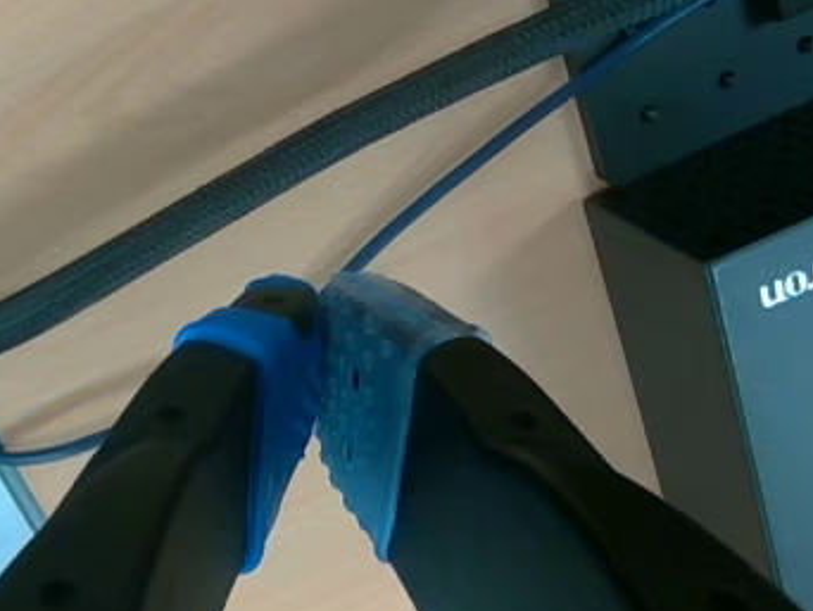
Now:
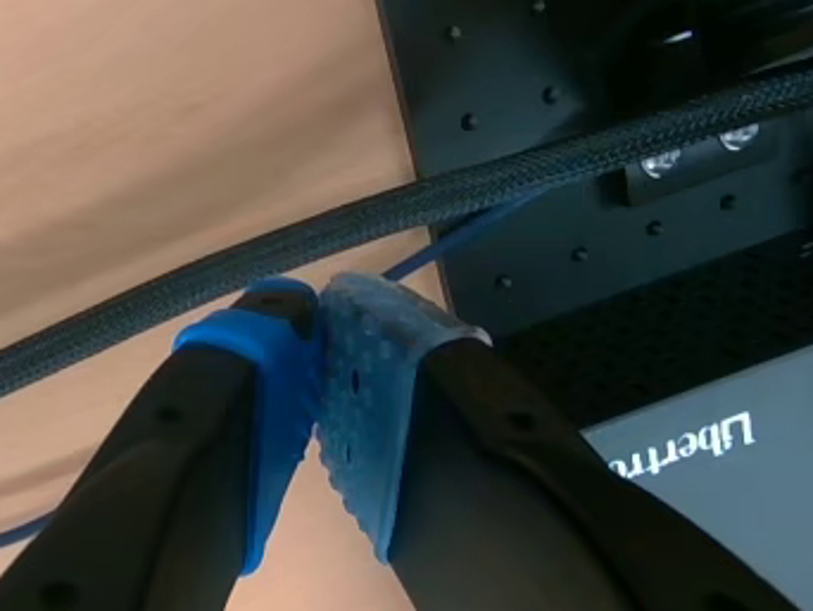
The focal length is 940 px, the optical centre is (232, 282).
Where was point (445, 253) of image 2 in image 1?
[585, 88]
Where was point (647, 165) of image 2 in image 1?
out of view
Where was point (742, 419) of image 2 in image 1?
out of view
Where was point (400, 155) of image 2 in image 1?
out of view
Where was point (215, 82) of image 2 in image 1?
out of view
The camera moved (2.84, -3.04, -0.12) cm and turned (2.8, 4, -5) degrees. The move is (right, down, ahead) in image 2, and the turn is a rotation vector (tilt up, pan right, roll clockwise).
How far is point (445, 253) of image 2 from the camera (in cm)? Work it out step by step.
Match in image 1: (585, 88)
Lens distortion: small
With the camera's turn undone = (585, 88) rotated by (-2.8, -4, 5) degrees = (522, 167)
Parallax in y = 167 - 253 = -86 px
Pixels from centre = 167 - 282 = -115 px
Depth = (focal length * move down - pixels from centre * move ahead) / parallax = (940 * (-3.04) - (-115) * (-0.12)) / (-86) = (-2857.6 - 13.8) / (-86) = -2871.4 / (-86) = 33.4 cm
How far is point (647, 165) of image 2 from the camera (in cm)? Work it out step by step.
Match in image 1: out of view, so can't triangulate
Estimated depth ~ 32.0 cm
